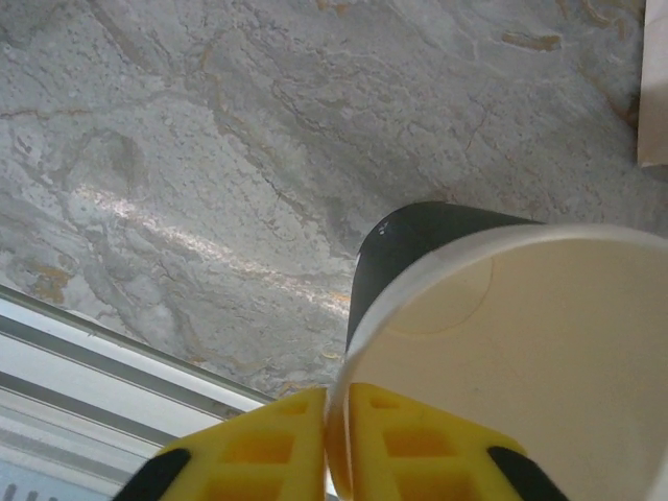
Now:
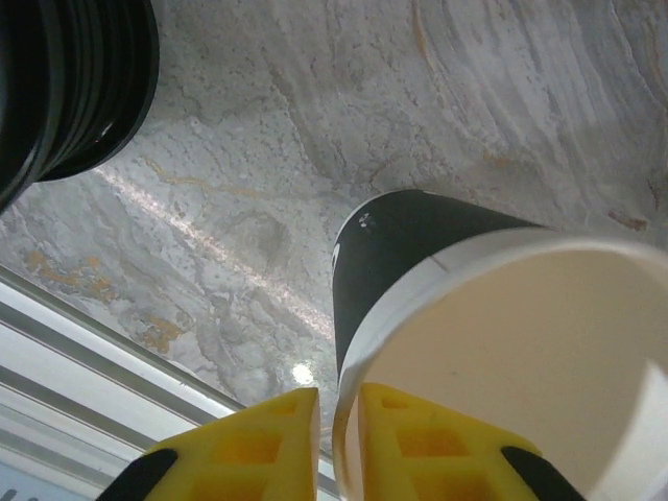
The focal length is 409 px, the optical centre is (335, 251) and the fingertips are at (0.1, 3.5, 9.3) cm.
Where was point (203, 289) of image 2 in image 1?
[74, 226]
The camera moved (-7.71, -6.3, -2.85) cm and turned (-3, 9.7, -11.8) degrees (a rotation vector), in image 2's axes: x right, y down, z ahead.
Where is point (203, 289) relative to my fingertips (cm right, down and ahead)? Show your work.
In image 1: (74, 226)
Lens distortion: small
Without the rotation = (74, 226) rotated by (3, -9.7, 11.8) degrees = (-24, 131)
Shift in x = -24 - 203 = -227 px
Pixels from centre = -24 - 335 = -359 px
Depth = (focal length × move right - pixels from centre × move ahead) / shift = (409 × (-7.71) - (-359) × (-2.85)) / (-227) = (-3153.39 - 1023.15) / (-227) = -4176.54 / (-227) = 18.4 cm
Right of the camera = (x - centre x) × depth / focal length = (203 - 335) × 18.4 / 409 = -5.9 cm
Down from the camera = (y - centre y) × depth / focal length = (289 - 251) × 18.4 / 409 = 1.7 cm
Offset = (right, down, depth) - fingertips = (-5.9, 1.7, 18.4) - (0.1, 3.5, 9.3) = (-6.0, -1.8, 9.1) cm
Would closing now pinch that exact spot? no
